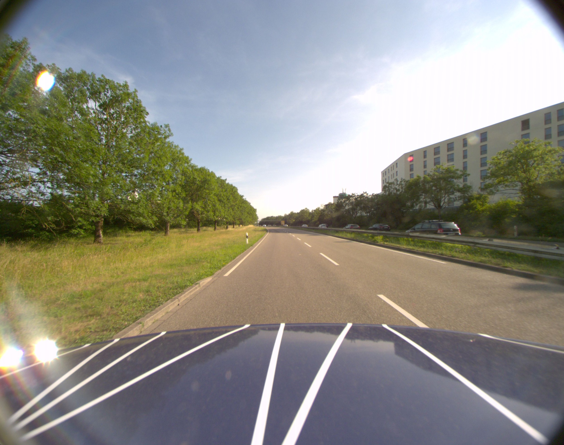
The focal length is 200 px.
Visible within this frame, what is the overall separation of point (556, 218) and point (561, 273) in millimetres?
16500

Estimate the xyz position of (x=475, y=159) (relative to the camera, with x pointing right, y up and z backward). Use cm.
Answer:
(4588, 1549, -4709)

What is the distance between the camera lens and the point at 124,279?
6.48 metres

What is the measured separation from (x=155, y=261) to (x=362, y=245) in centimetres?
1277

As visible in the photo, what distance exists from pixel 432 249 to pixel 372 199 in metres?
42.4

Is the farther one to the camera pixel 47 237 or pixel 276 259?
pixel 47 237

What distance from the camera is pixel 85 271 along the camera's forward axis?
7.71 m

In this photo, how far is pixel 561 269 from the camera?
559 cm

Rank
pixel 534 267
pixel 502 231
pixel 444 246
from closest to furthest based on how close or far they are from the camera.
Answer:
pixel 534 267
pixel 444 246
pixel 502 231

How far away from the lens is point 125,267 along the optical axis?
831 cm

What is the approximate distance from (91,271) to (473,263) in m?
14.1

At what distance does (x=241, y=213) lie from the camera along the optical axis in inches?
2077

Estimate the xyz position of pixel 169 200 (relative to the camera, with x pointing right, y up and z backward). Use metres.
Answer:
(-10.47, 2.29, -18.33)

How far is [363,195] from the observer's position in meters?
51.2

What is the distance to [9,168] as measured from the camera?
8077mm

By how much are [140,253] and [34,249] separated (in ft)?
30.4

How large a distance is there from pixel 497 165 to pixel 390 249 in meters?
20.9

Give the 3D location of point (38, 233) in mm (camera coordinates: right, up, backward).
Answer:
(-20878, -758, -16888)

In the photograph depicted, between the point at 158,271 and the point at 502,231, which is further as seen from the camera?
the point at 502,231

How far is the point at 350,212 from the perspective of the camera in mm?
61862

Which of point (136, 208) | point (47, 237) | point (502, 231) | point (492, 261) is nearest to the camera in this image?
point (492, 261)

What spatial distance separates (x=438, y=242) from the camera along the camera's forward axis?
10.1 meters

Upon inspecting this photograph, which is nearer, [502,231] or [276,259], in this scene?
[276,259]
